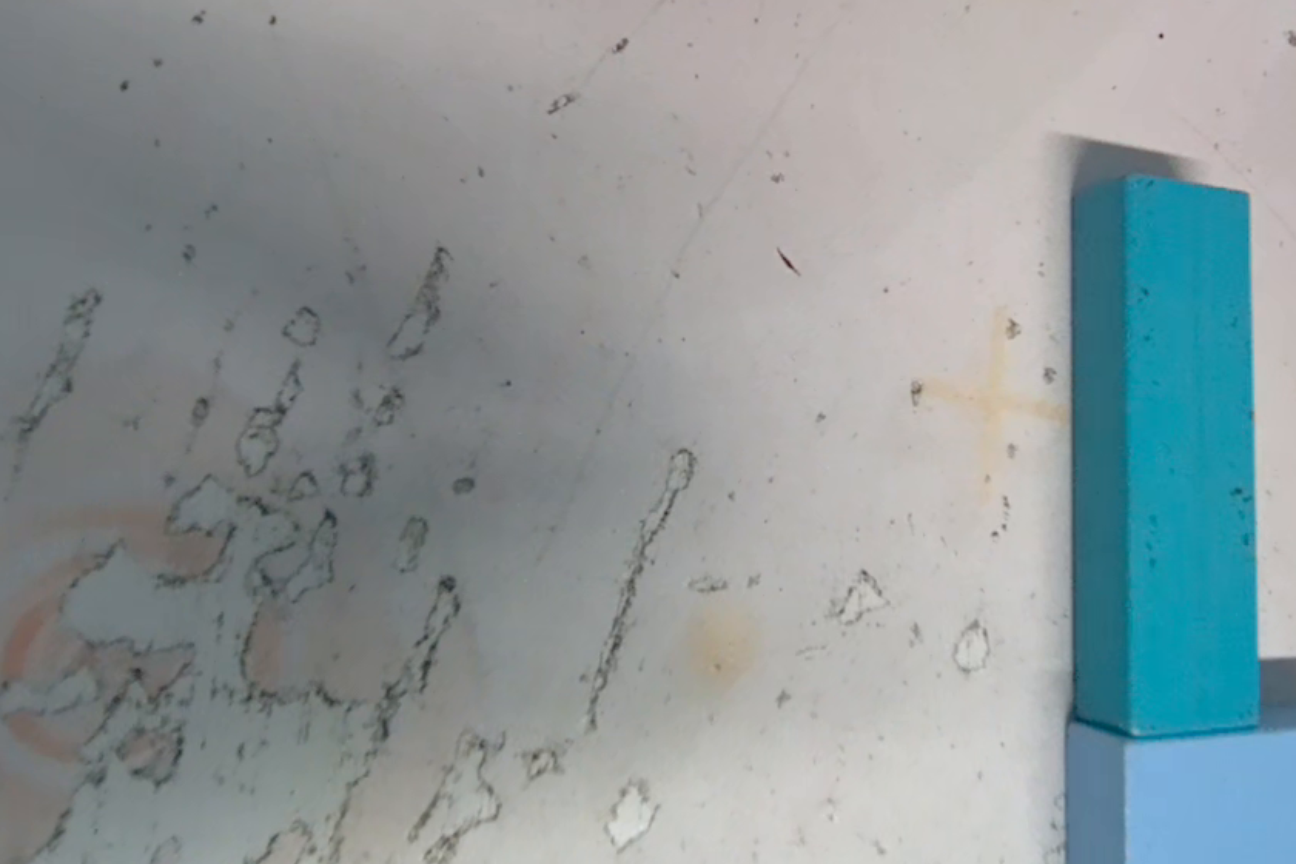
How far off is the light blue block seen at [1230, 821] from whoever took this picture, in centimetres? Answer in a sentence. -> The light blue block seen at [1230, 821] lies at roughly 17.4 cm from the camera.
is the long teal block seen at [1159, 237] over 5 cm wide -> No.
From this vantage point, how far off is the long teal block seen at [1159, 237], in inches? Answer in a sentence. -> Along the camera's viewing axis, the long teal block seen at [1159, 237] is 7.0 in out.
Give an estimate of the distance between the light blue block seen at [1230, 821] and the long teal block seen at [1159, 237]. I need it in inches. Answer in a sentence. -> The distance of the light blue block seen at [1230, 821] from the long teal block seen at [1159, 237] is about 3.6 in.
